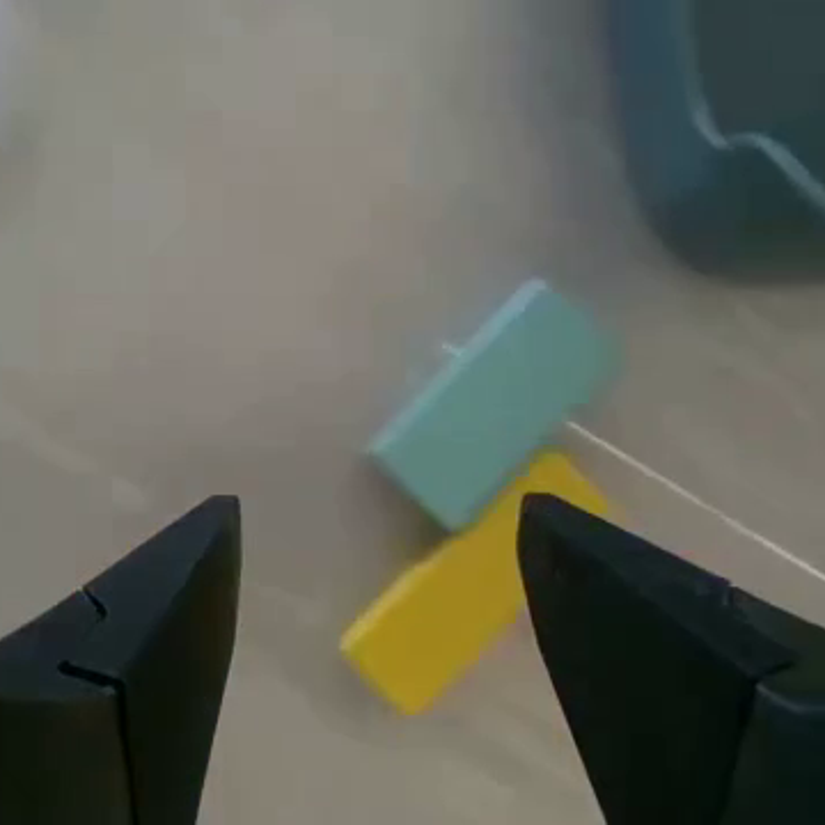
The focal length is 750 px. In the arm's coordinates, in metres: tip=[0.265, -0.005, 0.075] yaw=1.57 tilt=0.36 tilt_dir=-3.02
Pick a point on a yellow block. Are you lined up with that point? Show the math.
Yellow block: at (457, 615)
Going straight down, the gripper lands at: (385, 483)
Error right in the picture ~ 0.016 m
Error up in the picture ~ -0.030 m
Picture right, in the arm's axes = (cos(yaw), sin(yaw)) = (cos(1.57), sin(1.57)) = (0.001, 1.000)
Picture up, in the arm's axes = (-sin(yaw), cos(yaw)) = (-1.000, 0.001)
Move = error right * picture right + error up * picture up = 0.016 * (0.001, 1.000) + (-0.030) * (-1.000, 0.001) = (0.030, 0.016) m
New position = tip + move = (0.265, -0.005) + (0.030, 0.016) = (0.295, 0.011) m
Distance to move = sqrt(0.030**2 + 0.016**2) = 0.034 m
Lined up (within 0.02 m)? 0.034 >= 0.02, so no
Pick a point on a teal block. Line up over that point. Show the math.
Teal block: at (493, 436)
Going straight down, the gripper lands at: (385, 483)
Error right in the picture ~ 0.025 m
Error up in the picture ~ 0.011 m
Picture right, in the arm's axes = (cos(yaw), sin(yaw)) = (cos(1.57), sin(1.57)) = (0.001, 1.000)
Picture up, in the arm's axes = (-sin(yaw), cos(yaw)) = (-1.000, 0.001)
Move = error right * picture right + error up * picture up = 0.025 * (0.001, 1.000) + 0.011 * (-1.000, 0.001) = (-0.011, 0.025) m
New position = tip + move = (0.265, -0.005) + (-0.011, 0.025) = (0.254, 0.020) m
Distance to move = sqrt((-0.011)**2 + 0.025**2) = 0.027 m
Already lined up (within 0.02 m)? 0.027 >= 0.02, so no
